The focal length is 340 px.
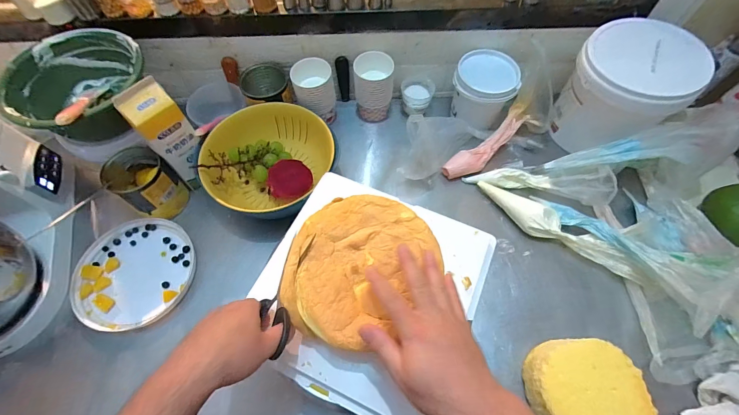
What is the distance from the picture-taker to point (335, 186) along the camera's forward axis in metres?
0.550

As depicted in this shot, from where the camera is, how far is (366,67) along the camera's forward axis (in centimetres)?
68.0

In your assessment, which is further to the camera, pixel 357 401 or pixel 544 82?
pixel 544 82

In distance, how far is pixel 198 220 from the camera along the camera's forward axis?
2.129 ft

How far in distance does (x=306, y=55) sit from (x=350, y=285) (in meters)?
0.519

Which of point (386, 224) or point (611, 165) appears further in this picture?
point (611, 165)

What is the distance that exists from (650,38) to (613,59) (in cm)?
8.8

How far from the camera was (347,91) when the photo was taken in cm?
78.4

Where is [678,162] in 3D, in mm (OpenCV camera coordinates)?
(550, -80, 597)

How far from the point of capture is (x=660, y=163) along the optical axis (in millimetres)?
625

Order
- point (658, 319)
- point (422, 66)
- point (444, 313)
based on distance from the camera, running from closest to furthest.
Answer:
point (444, 313)
point (658, 319)
point (422, 66)

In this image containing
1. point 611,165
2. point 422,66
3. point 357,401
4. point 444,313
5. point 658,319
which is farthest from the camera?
point 422,66

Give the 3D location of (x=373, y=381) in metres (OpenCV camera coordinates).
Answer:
(0.005, 0.209, 0.403)

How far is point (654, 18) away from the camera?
24.62 inches

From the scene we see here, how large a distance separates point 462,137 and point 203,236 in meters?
0.559

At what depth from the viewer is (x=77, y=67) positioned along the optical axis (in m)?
0.661

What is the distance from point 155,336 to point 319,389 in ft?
1.170

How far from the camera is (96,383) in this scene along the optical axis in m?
0.538

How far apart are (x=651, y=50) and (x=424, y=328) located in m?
0.644

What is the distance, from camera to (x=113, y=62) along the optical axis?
669 millimetres

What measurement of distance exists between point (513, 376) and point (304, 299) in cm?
38.2

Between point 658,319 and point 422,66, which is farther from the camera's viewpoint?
point 422,66

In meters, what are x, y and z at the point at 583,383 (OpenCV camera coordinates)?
(0.301, 0.247, 0.472)
